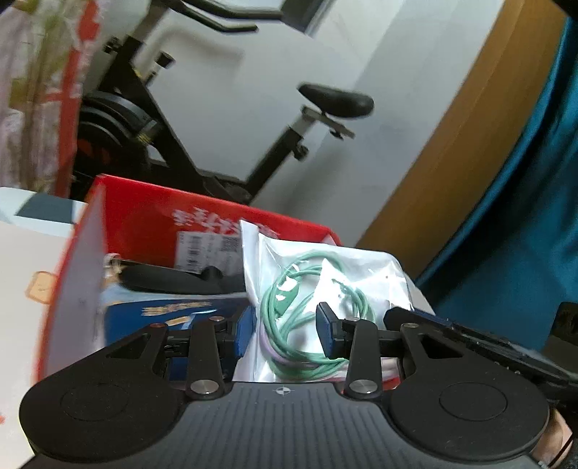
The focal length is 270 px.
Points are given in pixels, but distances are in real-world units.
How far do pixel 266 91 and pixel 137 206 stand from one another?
0.896m

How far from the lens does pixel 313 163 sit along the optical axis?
1182mm

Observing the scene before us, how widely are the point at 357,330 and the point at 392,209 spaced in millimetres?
703

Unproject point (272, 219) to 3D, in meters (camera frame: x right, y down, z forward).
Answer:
(-0.013, -0.028, 0.333)

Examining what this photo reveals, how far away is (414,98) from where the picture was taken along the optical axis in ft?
2.288

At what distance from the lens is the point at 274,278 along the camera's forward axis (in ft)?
0.562

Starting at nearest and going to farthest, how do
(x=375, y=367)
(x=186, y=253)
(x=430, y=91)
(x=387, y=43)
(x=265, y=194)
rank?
(x=375, y=367)
(x=186, y=253)
(x=430, y=91)
(x=387, y=43)
(x=265, y=194)

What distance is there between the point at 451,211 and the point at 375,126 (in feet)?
1.298

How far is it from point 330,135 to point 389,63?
424 mm

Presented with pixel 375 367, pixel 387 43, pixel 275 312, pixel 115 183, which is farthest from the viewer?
pixel 387 43

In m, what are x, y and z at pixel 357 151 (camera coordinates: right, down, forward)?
(0.271, -0.336, 0.929)

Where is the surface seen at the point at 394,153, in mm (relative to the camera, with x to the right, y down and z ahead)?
(344, -278, 758)

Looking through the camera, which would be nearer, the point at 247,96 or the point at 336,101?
the point at 336,101

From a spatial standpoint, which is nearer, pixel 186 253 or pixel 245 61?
pixel 186 253

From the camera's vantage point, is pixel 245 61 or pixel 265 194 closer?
pixel 245 61

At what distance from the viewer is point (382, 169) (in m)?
0.795

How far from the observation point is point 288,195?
4.282 ft

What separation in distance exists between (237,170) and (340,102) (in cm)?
56.6

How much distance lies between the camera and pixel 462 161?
24.24 inches

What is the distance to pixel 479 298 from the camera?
1.711 ft

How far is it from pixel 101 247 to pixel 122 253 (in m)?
0.042

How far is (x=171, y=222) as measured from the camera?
288 mm

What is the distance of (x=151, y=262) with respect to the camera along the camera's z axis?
31.3 centimetres
